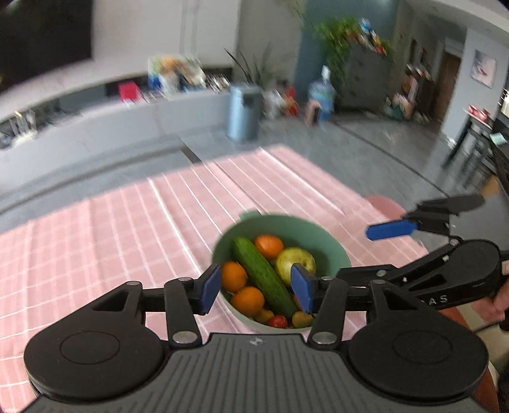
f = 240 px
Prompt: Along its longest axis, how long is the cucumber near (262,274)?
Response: 5.5 inches

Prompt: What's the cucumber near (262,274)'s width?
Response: 1.3 inches

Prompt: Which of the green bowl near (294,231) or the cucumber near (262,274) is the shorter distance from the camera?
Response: The cucumber

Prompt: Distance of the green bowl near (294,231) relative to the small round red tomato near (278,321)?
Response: 6.0 inches

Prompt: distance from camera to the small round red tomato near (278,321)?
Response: 11.2 inches

